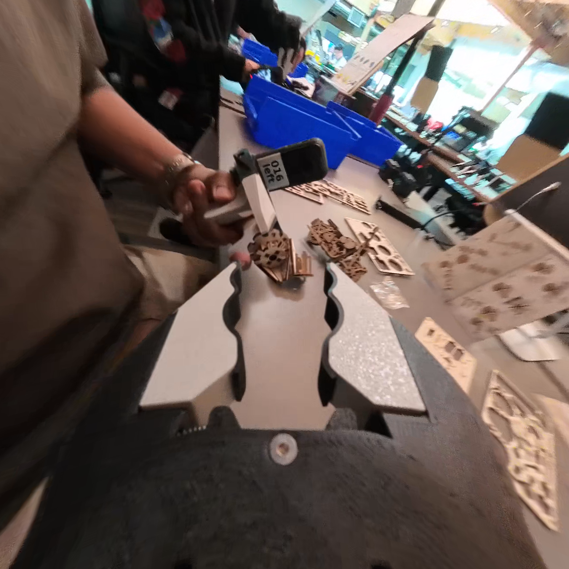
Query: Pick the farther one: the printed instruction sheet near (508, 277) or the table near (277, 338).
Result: The printed instruction sheet is the farther one.
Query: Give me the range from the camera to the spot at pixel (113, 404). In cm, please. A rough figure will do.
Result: About 6 centimeters.
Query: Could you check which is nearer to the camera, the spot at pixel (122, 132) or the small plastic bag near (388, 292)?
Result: The spot at pixel (122, 132), by the look of it.
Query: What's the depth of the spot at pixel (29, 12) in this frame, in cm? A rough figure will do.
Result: 14 centimeters or so.
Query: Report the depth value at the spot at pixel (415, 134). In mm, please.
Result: 2247 millimeters, roughly.
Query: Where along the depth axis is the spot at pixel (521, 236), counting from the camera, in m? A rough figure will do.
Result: Roughly 0.41 meters from the viewpoint.
